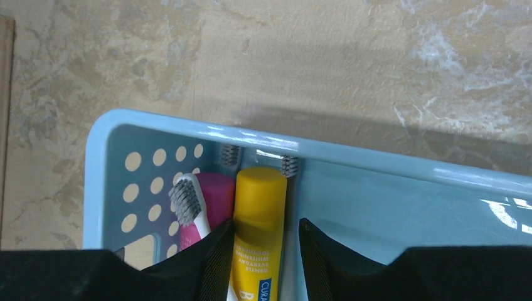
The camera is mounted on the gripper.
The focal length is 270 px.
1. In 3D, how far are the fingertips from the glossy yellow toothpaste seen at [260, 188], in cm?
Around 2.0 cm to the glossy yellow toothpaste seen at [260, 188].
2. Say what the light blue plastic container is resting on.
a beige, stone-patterned surface
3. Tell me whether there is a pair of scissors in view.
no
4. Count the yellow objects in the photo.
one
